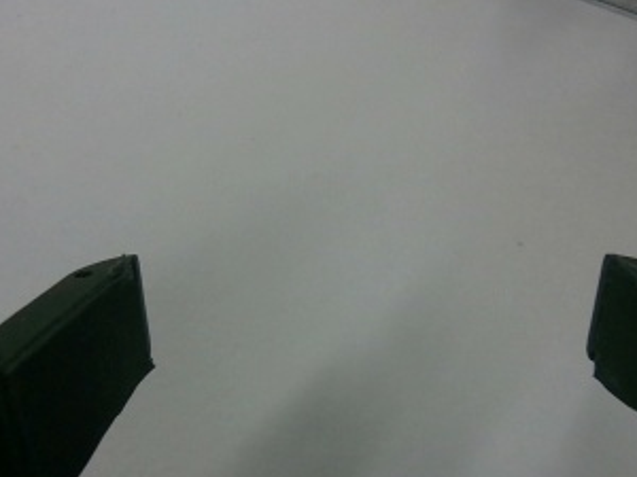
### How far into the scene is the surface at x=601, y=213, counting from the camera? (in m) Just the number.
0.197

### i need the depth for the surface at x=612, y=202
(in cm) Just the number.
20.0

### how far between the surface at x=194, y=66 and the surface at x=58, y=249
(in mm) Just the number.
124

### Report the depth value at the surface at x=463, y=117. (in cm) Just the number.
23.1

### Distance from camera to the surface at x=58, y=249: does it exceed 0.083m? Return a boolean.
true

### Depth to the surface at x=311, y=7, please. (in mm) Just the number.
288

